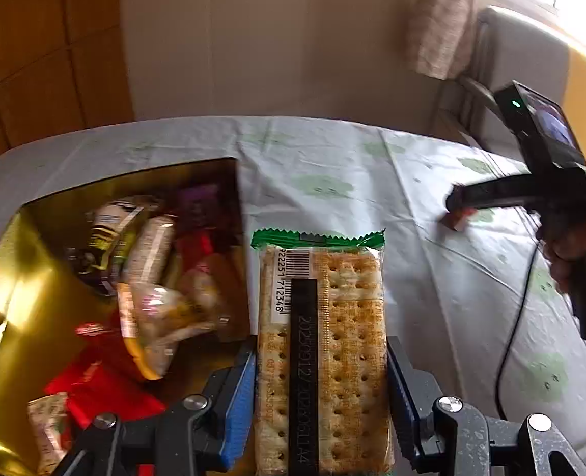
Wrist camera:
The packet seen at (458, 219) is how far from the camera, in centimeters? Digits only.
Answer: 29.1
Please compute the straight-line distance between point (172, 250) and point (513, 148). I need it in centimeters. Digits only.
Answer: 120.3
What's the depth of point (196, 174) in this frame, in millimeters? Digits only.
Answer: 290
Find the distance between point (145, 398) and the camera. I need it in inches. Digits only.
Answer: 6.4
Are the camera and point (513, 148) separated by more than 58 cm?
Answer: yep
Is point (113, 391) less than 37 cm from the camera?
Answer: yep
